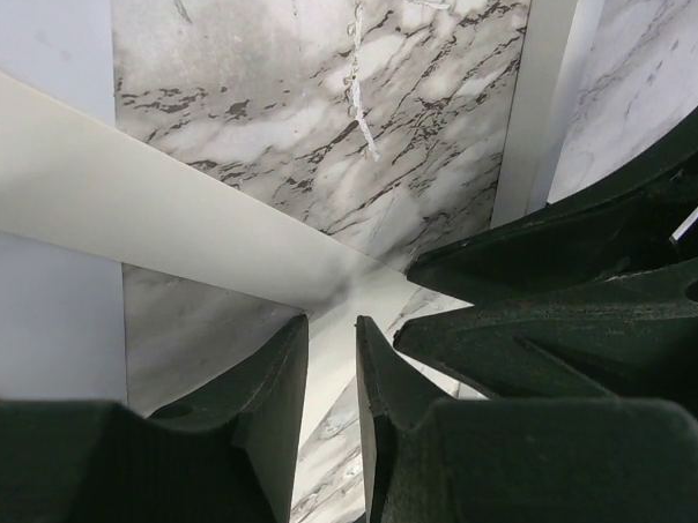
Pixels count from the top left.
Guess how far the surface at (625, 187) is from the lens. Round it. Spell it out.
Fifteen centimetres
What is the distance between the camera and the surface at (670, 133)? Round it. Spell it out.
Fifteen centimetres
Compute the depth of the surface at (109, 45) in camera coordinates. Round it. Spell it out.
Eight centimetres
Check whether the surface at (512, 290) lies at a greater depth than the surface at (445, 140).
Yes
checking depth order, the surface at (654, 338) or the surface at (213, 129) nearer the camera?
The surface at (213, 129)
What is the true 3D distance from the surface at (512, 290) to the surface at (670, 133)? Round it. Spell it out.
Seven centimetres
